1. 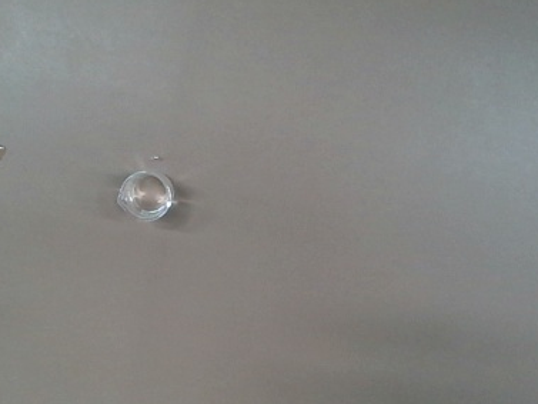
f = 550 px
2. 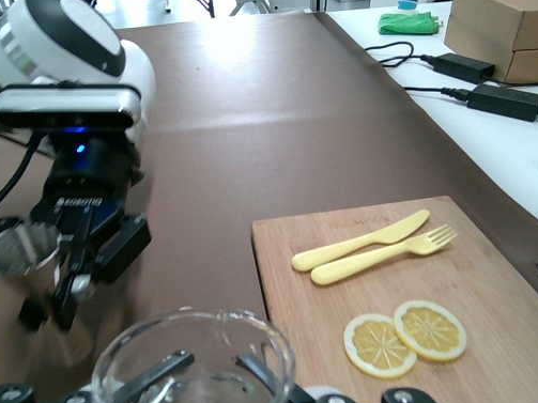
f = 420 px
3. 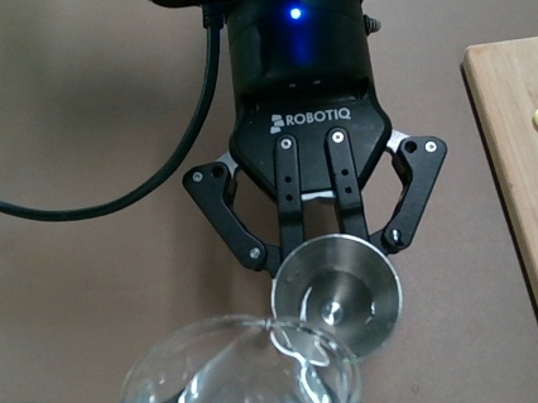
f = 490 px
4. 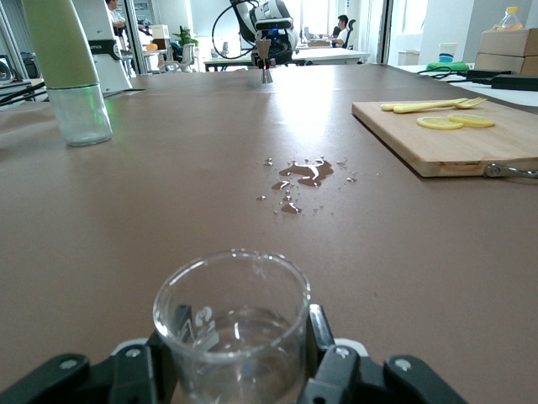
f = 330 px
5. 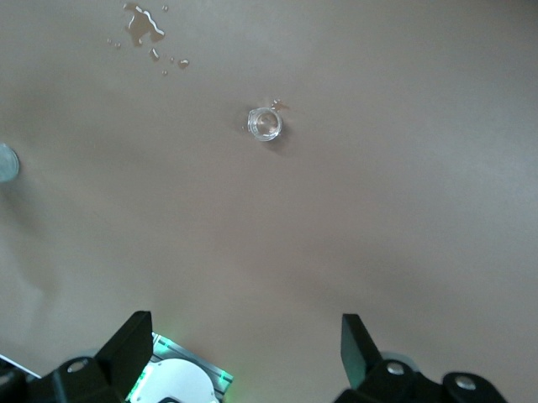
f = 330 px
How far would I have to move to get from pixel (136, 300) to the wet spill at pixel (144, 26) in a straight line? 50.7 cm
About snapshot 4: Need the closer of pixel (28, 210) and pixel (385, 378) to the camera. pixel (385, 378)
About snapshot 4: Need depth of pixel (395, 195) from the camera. 29.3 cm
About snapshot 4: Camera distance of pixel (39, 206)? 30.6 cm
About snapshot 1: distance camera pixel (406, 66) 58.5 cm
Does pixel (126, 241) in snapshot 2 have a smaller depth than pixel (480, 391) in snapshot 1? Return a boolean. true
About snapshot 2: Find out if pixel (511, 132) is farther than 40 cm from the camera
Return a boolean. true
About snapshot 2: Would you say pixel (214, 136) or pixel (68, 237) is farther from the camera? pixel (214, 136)
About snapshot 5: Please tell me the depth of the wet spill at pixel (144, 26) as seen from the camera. 52.2 cm
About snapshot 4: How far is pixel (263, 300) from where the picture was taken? 15.4 cm
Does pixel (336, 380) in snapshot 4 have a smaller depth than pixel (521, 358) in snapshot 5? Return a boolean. true
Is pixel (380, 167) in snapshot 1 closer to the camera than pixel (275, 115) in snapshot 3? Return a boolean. false
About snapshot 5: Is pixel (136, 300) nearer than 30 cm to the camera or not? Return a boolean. false
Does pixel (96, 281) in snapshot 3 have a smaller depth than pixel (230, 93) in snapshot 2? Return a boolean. true
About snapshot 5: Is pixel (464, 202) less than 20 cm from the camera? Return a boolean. false
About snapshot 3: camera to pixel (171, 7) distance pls 18.0 cm
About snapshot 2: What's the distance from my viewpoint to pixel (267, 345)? 14.5 cm
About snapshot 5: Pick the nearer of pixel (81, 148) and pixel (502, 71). pixel (502, 71)
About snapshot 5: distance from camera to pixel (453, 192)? 52.6 cm
